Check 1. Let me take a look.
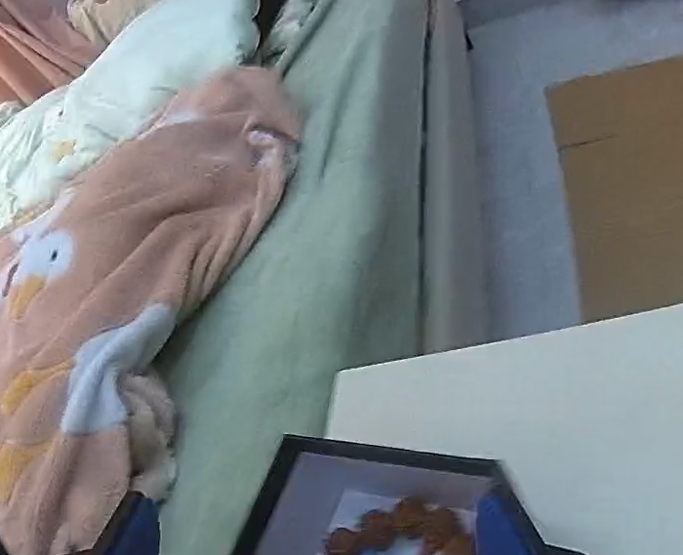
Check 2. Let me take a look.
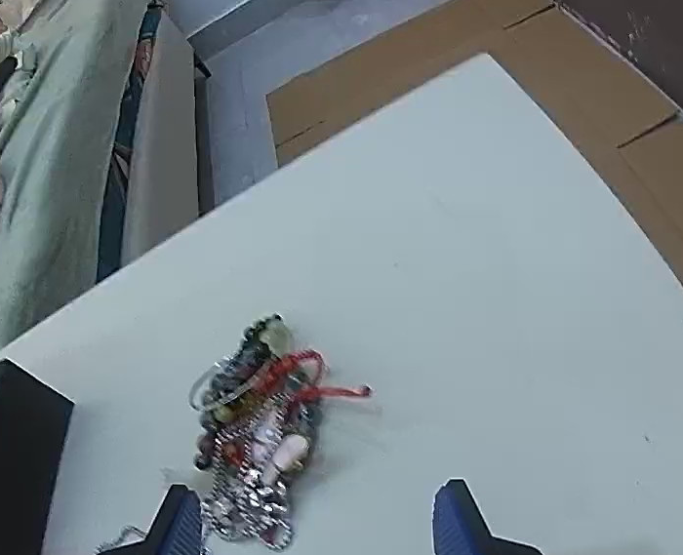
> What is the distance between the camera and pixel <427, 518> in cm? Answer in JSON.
{"result_cm": 21.1}
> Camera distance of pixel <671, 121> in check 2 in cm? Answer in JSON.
{"result_cm": 82.2}
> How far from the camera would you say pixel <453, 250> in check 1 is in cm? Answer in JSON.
{"result_cm": 70.3}
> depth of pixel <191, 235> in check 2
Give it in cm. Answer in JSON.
{"result_cm": 39.9}
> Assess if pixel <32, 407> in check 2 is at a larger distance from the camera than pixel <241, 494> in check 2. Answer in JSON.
{"result": true}
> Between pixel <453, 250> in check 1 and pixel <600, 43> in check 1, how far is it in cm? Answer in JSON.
{"result_cm": 94.3}
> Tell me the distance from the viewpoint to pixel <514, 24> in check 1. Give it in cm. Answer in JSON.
{"result_cm": 155.1}
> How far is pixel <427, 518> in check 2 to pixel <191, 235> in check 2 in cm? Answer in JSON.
{"result_cm": 26.0}
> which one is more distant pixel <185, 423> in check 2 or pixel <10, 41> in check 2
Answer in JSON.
{"result": "pixel <10, 41> in check 2"}
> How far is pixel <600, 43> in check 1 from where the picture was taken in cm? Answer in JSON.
{"result_cm": 128.9}
